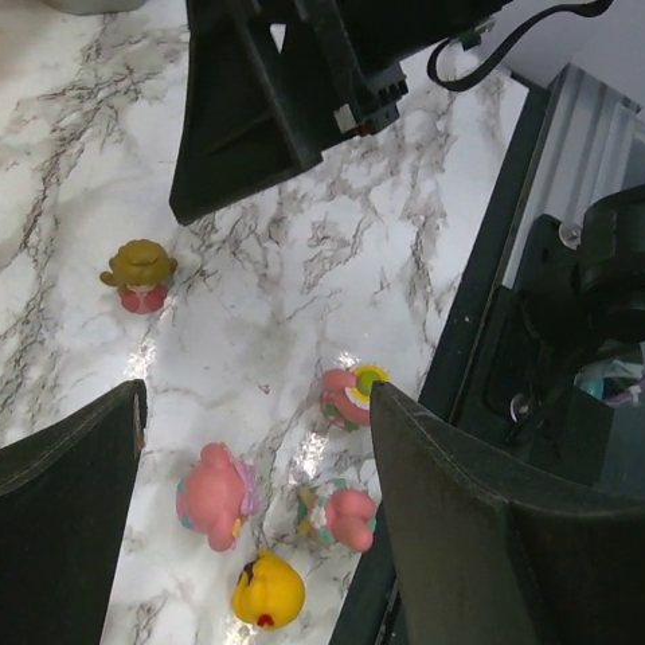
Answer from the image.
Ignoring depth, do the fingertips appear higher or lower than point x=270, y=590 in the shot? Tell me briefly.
In the shot, the fingertips appear higher than point x=270, y=590.
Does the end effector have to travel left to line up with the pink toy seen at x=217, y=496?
Yes
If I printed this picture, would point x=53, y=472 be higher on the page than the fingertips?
No.
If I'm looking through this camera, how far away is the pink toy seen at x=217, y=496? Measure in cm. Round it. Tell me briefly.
Roughly 29 centimeters.
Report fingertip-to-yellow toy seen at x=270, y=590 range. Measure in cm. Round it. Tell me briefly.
The gap is 18 centimeters.
